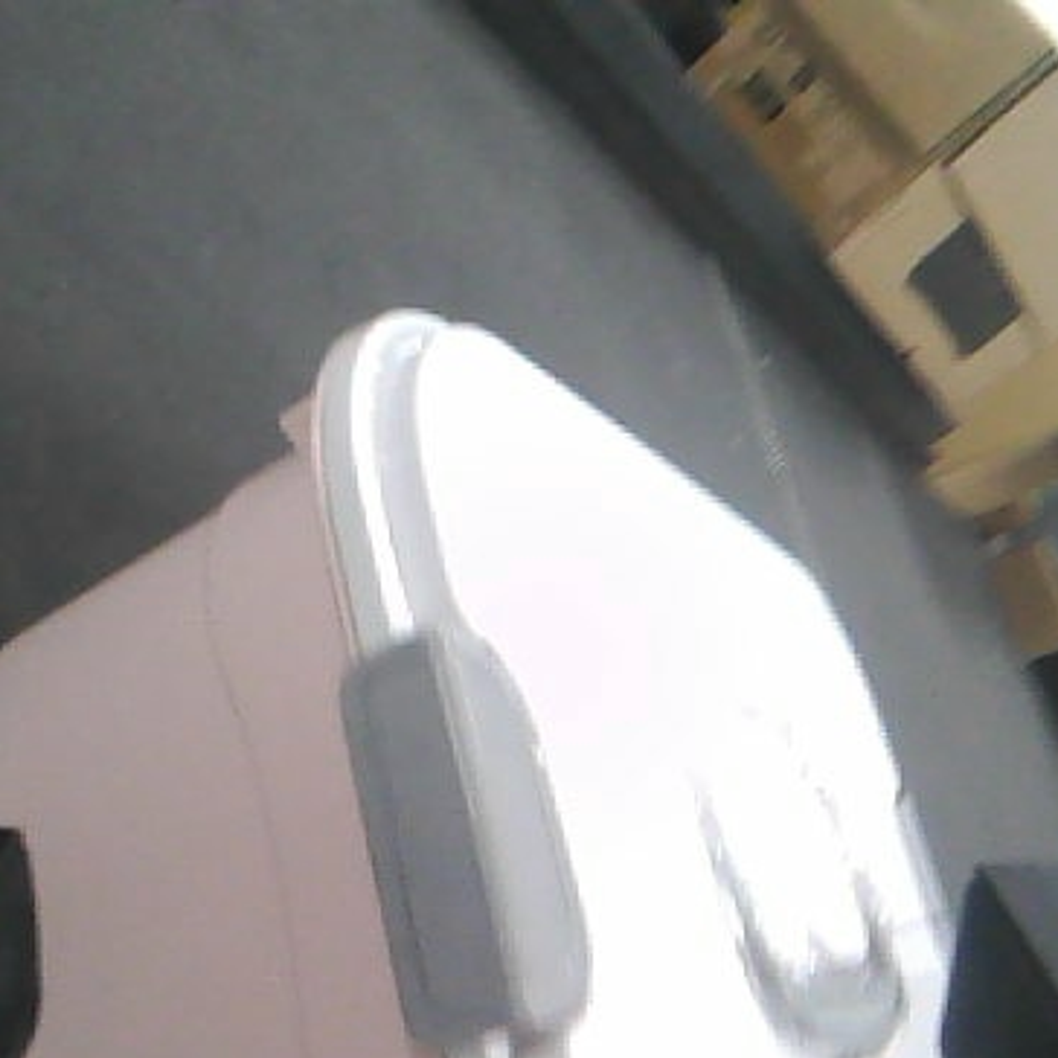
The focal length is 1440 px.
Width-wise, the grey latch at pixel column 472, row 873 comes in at 30 millimeters.
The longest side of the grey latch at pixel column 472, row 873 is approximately 62 millimeters.
